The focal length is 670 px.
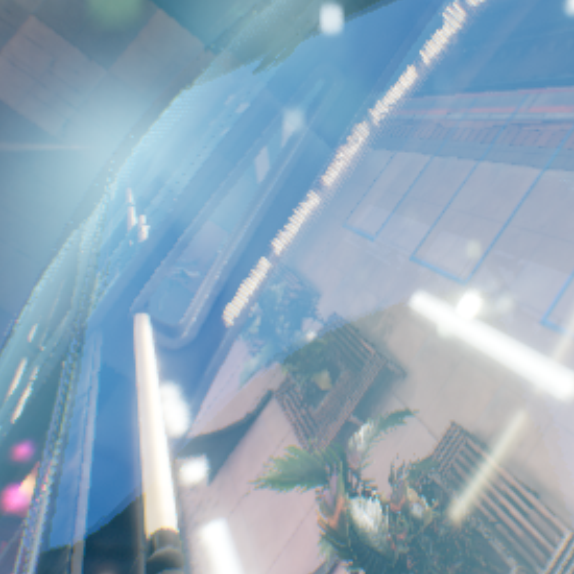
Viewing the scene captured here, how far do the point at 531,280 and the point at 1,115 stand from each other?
1980 centimetres

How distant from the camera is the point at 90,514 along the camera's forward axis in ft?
7.72

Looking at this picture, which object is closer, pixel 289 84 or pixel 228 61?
pixel 289 84

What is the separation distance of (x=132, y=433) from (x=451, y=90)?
956 inches

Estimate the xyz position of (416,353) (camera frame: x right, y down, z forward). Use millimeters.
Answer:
(2909, 1384, 14661)

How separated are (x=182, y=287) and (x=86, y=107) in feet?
25.0

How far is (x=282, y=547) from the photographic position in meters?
15.0

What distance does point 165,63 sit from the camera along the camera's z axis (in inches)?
993

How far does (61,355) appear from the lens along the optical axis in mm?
3976

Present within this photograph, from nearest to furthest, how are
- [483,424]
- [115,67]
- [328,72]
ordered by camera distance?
[328,72]
[483,424]
[115,67]

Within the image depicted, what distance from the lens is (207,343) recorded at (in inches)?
162

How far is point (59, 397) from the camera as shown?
4.00 meters

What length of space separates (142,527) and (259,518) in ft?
48.2

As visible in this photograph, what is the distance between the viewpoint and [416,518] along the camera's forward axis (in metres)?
8.94

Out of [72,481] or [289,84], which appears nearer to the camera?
[72,481]

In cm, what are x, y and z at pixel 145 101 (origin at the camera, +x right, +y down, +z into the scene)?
(-513, -709, 2542)

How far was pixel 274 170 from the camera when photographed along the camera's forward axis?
402 centimetres

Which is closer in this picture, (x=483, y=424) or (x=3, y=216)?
(x=483, y=424)

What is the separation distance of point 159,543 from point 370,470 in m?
12.5

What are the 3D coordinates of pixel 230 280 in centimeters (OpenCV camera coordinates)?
(-30, -7, 404)

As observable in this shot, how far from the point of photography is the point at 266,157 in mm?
26029

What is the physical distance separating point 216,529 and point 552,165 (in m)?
12.1

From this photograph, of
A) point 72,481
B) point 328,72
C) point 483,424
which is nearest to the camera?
point 72,481
